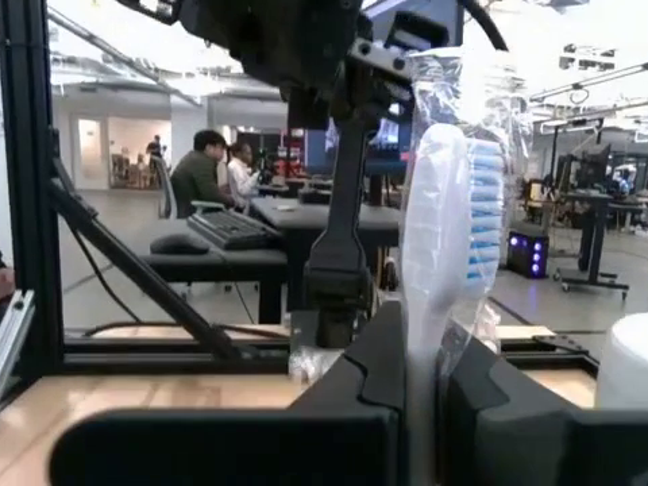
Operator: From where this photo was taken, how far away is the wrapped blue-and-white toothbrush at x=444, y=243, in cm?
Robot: 7 cm.
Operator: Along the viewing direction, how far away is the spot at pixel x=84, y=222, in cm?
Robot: 53 cm.
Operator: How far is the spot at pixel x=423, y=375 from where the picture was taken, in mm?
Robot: 75 mm.
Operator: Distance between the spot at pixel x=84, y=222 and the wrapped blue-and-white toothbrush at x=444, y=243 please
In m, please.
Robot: 0.55 m.
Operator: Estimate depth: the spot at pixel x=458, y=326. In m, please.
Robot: 0.08 m.
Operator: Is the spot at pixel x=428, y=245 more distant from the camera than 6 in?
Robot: No.
